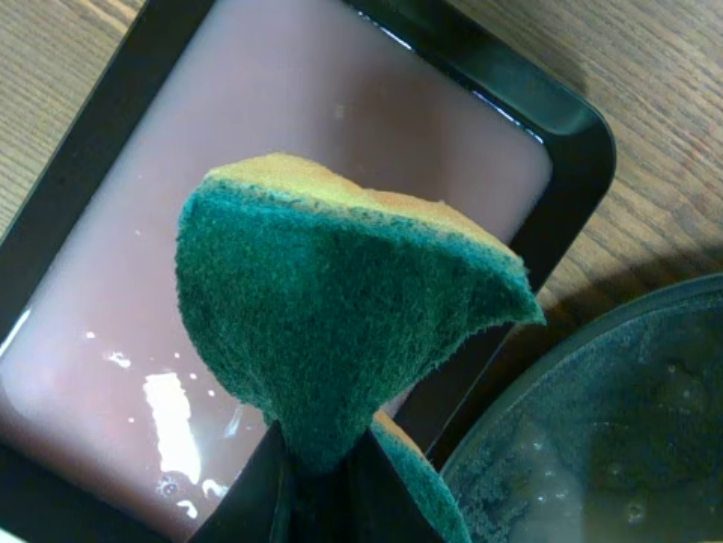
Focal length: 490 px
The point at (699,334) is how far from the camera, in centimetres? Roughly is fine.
Approximately 26cm.
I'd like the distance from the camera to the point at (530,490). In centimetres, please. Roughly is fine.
Approximately 25cm.
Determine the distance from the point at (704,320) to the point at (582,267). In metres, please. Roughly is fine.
Approximately 0.07m.
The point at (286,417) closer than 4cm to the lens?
Nope.
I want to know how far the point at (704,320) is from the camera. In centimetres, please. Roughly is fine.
Approximately 26cm.
